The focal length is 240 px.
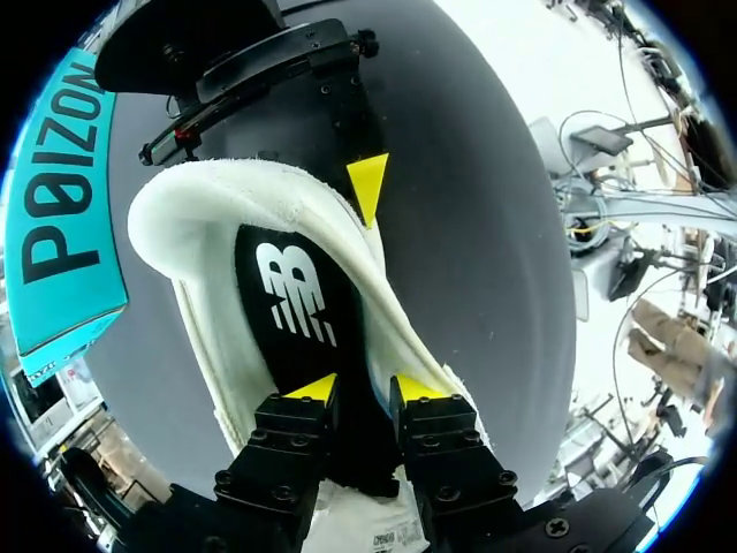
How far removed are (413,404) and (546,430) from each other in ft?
0.84

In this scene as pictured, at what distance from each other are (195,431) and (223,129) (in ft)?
0.99

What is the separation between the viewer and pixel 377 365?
11.4cm

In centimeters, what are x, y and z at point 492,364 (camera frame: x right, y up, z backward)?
(9.8, -6.5, -16.8)

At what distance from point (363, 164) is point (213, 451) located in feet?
1.05

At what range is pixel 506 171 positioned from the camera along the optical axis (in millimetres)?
142

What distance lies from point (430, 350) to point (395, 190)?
11.1cm

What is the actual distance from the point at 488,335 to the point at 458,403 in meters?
0.10

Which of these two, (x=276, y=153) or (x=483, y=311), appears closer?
(x=276, y=153)

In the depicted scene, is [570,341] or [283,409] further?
[570,341]

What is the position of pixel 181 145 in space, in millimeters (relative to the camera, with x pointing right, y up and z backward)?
(-108, 79, -91)

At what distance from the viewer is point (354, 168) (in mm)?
101

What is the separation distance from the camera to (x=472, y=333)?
0.16 m

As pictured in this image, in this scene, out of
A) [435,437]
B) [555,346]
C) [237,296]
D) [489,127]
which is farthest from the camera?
[555,346]

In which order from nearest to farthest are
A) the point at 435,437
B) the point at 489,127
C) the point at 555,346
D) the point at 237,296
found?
the point at 435,437, the point at 237,296, the point at 489,127, the point at 555,346

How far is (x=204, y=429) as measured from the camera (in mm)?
182

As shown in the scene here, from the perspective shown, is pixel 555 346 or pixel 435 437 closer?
pixel 435 437

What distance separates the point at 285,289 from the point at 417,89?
162mm

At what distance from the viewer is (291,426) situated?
7.4cm

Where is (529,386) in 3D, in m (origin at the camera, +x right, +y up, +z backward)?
(0.148, -0.096, -0.175)

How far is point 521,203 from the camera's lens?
14.6 cm

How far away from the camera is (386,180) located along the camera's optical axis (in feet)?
0.47

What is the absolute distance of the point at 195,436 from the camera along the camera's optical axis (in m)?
0.19
